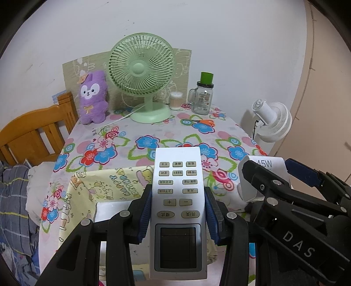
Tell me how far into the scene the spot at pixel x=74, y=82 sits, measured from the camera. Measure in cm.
41.0
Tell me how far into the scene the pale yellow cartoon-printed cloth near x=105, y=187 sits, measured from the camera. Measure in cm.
20.5
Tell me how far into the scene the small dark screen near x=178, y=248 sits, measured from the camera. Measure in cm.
7.8
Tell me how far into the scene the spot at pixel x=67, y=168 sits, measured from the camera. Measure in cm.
29.5
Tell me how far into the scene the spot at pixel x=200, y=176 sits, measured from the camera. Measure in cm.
11.4
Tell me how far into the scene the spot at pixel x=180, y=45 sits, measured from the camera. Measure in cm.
45.7
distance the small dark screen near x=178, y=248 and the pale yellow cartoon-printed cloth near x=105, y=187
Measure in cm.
17.8
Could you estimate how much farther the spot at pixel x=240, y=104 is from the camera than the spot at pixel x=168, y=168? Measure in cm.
64.4
